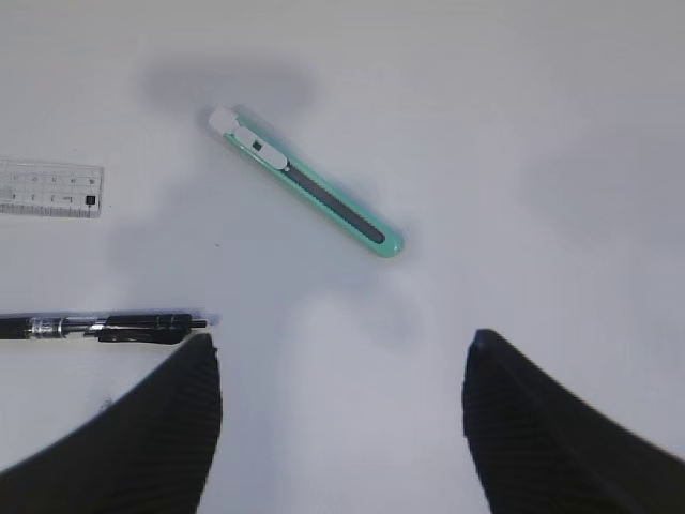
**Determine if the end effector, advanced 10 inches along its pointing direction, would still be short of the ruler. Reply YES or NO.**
NO

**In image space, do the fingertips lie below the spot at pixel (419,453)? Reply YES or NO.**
NO.

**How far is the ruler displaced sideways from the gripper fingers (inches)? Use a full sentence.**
I need to move sideways to line up with the ruler, and the move is 6.6 inches left.

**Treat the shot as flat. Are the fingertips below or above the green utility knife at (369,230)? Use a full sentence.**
The fingertips appear below the green utility knife at (369,230) in the shot.

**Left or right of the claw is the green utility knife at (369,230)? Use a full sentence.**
Aligning the TCP with the green utility knife requires a shift to the right.

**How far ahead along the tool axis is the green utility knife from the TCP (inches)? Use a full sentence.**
The gripper's remaining advance to be level with the green utility knife is 6.5 inches.

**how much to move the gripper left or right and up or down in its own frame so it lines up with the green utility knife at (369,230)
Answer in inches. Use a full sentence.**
The in-plane displacement from the gripper axis to the green utility knife at (369,230) amounts to 0.8 inches right and 1.7 inches down.

